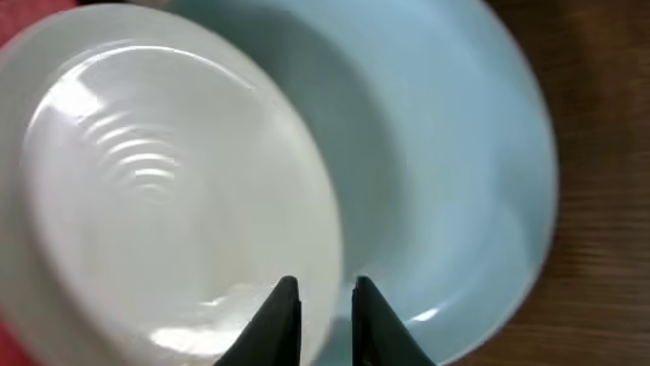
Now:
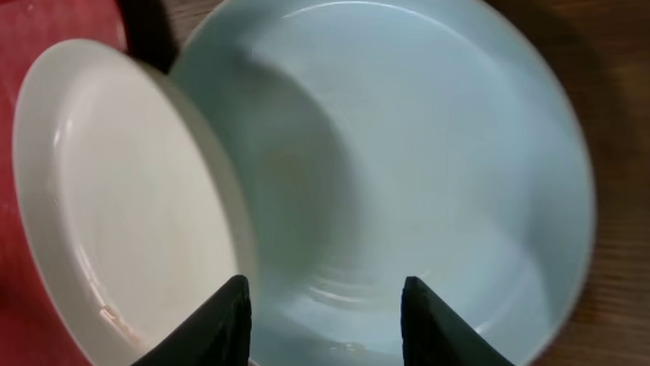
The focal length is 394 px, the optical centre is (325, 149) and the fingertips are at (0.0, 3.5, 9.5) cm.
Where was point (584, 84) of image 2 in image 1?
[544, 33]
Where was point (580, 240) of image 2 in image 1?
[545, 205]
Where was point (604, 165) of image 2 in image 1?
[572, 116]
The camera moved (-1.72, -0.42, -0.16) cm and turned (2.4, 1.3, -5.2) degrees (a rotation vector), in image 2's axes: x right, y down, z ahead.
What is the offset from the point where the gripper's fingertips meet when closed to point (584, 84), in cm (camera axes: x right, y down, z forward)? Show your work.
Same point in image 1: (544, 33)
Lens distortion: small
Corrected for the turn = (544, 33) rotated by (-2.4, -1.3, 5.2) degrees = (539, 71)
Parallax in x = 539 - 584 = -45 px
Pixels from centre = 539 - 325 = 214 px
Depth = (focal length * move right - pixels from centre * move ahead) / parallax = (394 * (-1.72) - 214 * (-0.16)) / (-45) = (-677.68 - (-34.24)) / (-45) = -643.44 / (-45) = 14.3 cm
Right of the camera = (x - centre x) * depth / focal length = (584 - 325) * 14.3 / 394 = 9.4 cm
Down from the camera = (y - centre y) * depth / focal length = (84 - 149) * 14.3 / 394 = -2.4 cm
Offset = (right, down, depth) - fingertips = (9.4, -2.4, 14.3) - (0.0, 3.5, 9.5) = (9.4, -5.9, 4.8) cm
Is that point where the fingertips would close? no
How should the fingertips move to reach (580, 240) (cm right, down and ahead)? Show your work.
Same point in image 1: (545, 205)
Lens distortion: small
Corrected for the turn = (545, 205) rotated by (-2.4, -1.3, 5.2) degrees = (528, 240)
Parallax in x = 528 - 580 = -52 px
Pixels from centre = 528 - 325 = 203 px
Depth = (focal length * move right - pixels from centre * move ahead) / parallax = (394 * (-1.72) - 203 * (-0.16)) / (-52) = (-677.68 - (-32.48)) / (-52) = -645.2 / (-52) = 12.4 cm
Right of the camera = (x - centre x) * depth / focal length = (580 - 325) * 12.4 / 394 = 8.0 cm
Down from the camera = (y - centre y) * depth / focal length = (240 - 149) * 12.4 / 394 = 2.9 cm
Offset = (right, down, depth) - fingertips = (8.0, 2.9, 12.4) - (0.0, 3.5, 9.5) = (8.0, -0.6, 2.9) cm
Is that point where the fingertips would close? no
